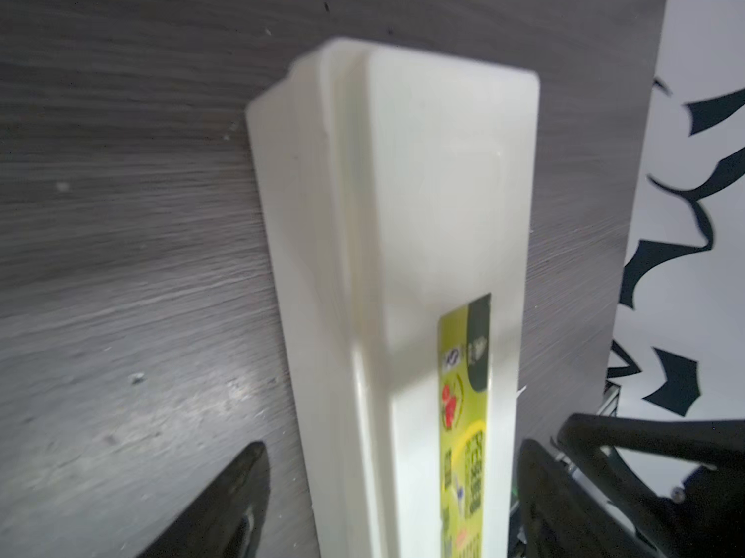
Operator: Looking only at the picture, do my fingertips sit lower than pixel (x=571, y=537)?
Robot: no
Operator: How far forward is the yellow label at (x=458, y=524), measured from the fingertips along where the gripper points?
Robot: approximately 17 millimeters
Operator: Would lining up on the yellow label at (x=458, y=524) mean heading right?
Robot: yes
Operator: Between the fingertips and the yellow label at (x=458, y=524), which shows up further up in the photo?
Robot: the fingertips
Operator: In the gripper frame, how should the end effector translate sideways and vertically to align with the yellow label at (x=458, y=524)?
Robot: right 31 millimeters and down 61 millimeters
